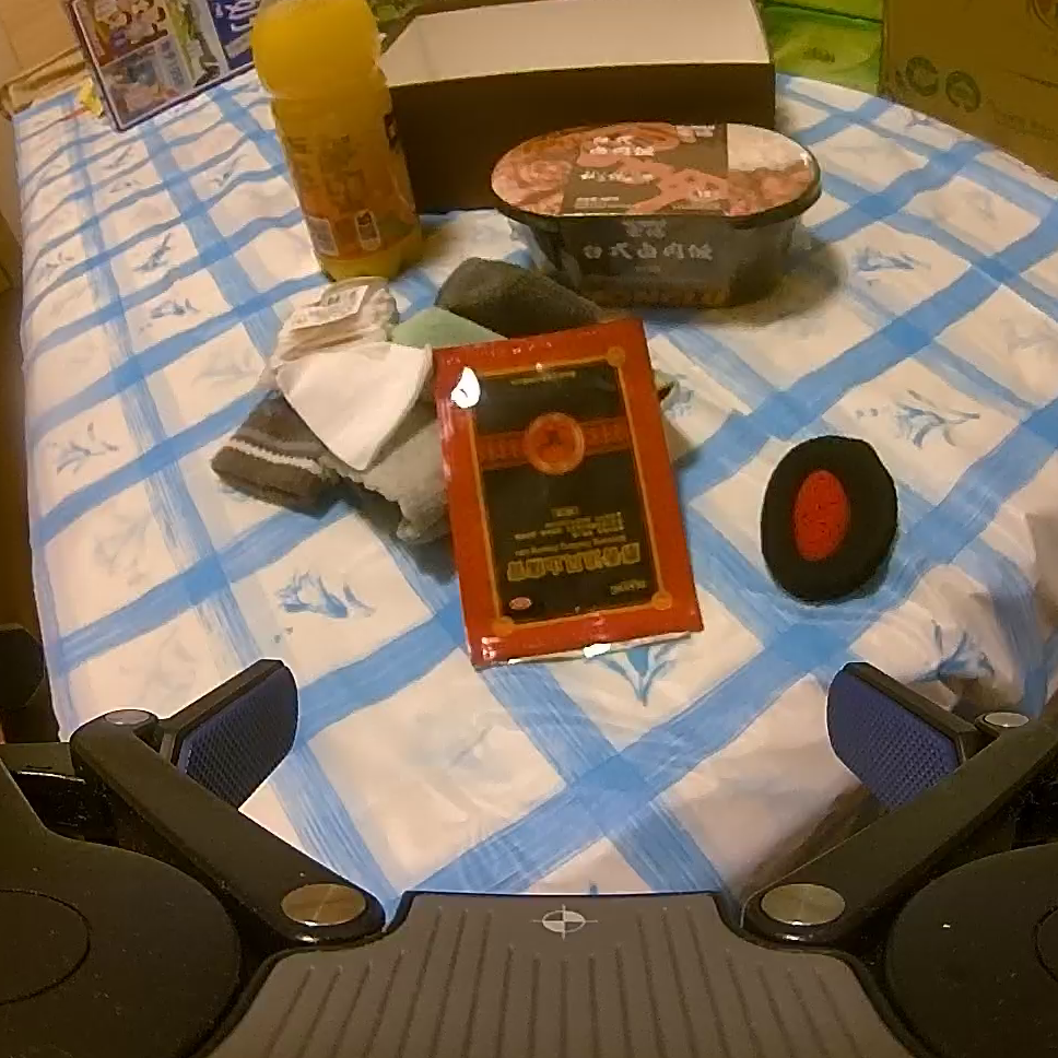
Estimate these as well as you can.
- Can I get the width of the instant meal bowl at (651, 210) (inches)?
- approx. 7.2 in
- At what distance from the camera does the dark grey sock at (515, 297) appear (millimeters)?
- approx. 475 mm
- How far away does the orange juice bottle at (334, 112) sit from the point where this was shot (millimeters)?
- approx. 506 mm
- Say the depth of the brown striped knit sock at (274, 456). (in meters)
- approx. 0.465 m
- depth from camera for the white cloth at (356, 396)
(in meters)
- approx. 0.413 m
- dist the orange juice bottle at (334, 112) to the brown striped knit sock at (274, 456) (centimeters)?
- approx. 24.0 cm
